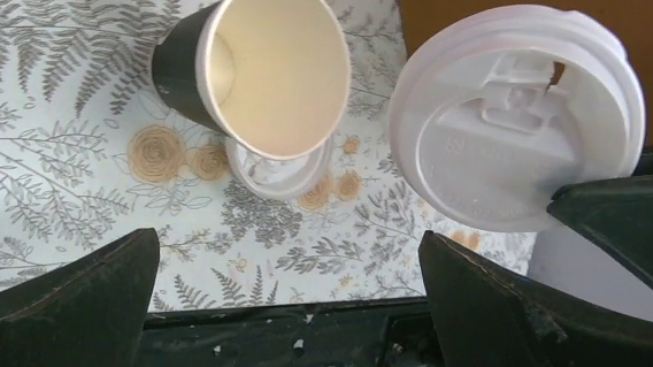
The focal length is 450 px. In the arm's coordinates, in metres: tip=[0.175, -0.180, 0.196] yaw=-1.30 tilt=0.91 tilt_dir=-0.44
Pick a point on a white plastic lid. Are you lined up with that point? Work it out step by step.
White plastic lid: pixel (492, 129)
Where the gripper would land, going straight down: (108, 163)
Error right in the image ≈ 0.075 m
Error up in the image ≈ 0.034 m
Image right, in the arm's axes = (cos(yaw), sin(yaw)) = (cos(-1.30), sin(-1.30)) = (0.267, -0.964)
Image up, in the arm's axes = (-sin(yaw), cos(yaw)) = (0.964, 0.267)
Move = error right · image right + error up · image up = 0.075 · (0.267, -0.964) + 0.034 · (0.964, 0.267) = (0.053, -0.063) m
New position = tip + move = (0.175, -0.180) + (0.053, -0.063) = (0.228, -0.243) m
Distance to move = √(0.053² + (-0.063)²) = 0.082 m
Lined up (within 0.02 m)? 0.082 ≥ 0.02, so no
